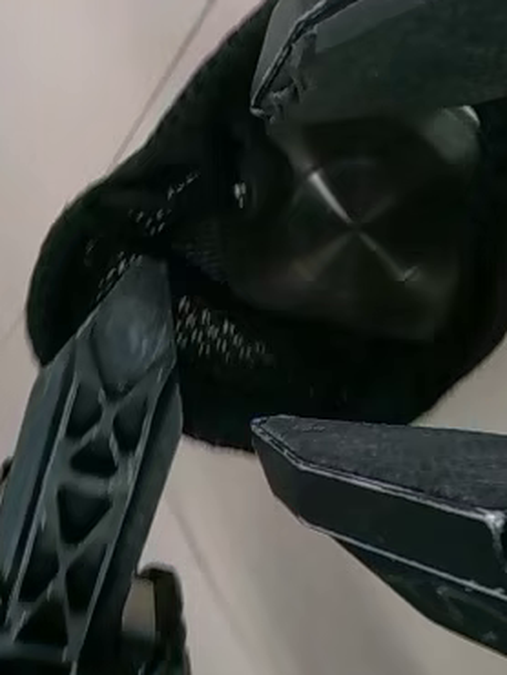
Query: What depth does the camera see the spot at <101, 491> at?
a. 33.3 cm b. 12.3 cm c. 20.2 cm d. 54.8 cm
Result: b. 12.3 cm
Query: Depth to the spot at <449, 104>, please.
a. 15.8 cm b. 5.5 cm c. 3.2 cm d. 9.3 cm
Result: d. 9.3 cm
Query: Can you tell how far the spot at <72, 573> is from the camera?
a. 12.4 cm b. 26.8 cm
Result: a. 12.4 cm
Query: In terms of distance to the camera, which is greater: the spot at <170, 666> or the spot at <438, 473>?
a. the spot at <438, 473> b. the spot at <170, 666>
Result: b. the spot at <170, 666>
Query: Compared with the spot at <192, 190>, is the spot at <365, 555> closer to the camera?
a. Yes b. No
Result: a. Yes
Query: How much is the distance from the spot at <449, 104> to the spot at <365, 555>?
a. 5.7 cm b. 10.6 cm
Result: a. 5.7 cm
